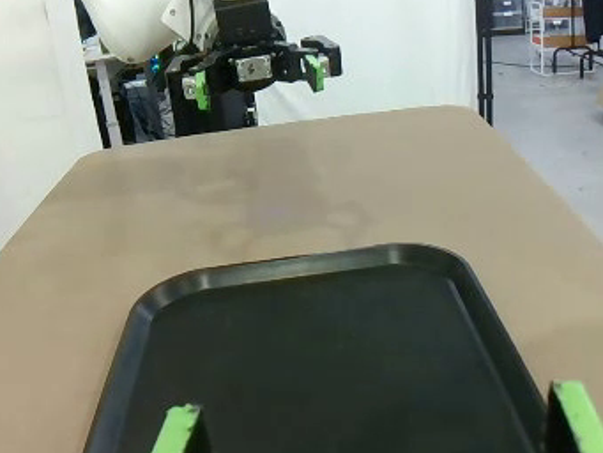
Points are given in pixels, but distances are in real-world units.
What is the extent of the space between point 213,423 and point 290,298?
139mm

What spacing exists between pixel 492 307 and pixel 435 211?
0.177 metres

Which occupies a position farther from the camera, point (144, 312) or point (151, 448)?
point (144, 312)

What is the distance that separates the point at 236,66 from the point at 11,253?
319 mm

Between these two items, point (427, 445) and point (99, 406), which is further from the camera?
point (99, 406)

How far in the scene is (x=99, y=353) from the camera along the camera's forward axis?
0.449 meters

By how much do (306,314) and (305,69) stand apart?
0.695ft

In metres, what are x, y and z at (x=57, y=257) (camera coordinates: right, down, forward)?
(-0.244, 0.032, 0.615)

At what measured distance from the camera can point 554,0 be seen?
4633 millimetres

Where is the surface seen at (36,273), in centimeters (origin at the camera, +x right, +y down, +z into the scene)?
(-25.5, 4.6, 58.5)

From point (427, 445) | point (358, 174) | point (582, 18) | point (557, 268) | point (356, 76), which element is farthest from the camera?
point (582, 18)

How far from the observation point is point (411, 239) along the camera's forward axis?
1.752ft

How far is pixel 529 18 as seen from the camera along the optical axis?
493.4 centimetres

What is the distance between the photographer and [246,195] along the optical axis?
0.682 meters

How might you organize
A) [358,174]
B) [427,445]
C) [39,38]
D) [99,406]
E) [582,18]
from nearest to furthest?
[427,445] < [99,406] < [358,174] < [39,38] < [582,18]

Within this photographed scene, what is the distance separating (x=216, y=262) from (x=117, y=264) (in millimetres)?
100

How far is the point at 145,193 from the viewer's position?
2.422ft

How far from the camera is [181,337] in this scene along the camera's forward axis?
455 millimetres

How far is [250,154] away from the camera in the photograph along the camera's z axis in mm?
804

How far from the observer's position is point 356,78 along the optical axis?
100.16 inches

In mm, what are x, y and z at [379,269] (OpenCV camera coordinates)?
(60, 34, 495)

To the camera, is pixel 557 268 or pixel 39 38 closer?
pixel 557 268

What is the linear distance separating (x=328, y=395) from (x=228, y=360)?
0.080 m
